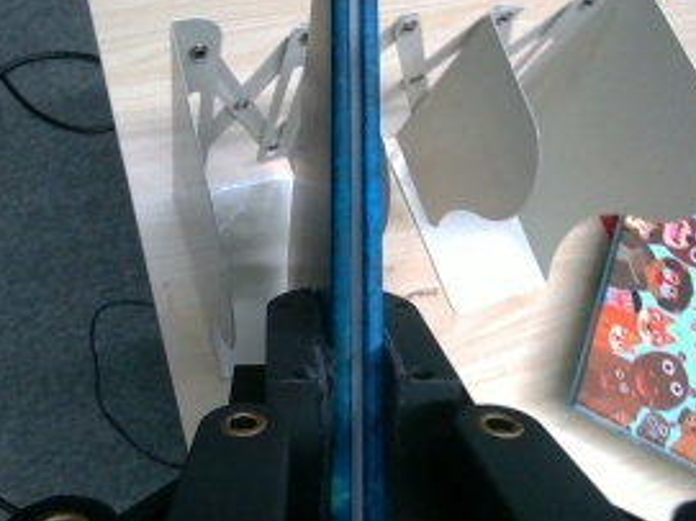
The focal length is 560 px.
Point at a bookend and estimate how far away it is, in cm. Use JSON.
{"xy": [561, 132], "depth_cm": 37.6}
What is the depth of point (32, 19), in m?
1.094
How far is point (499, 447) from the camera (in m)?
0.067
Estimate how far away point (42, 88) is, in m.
1.063
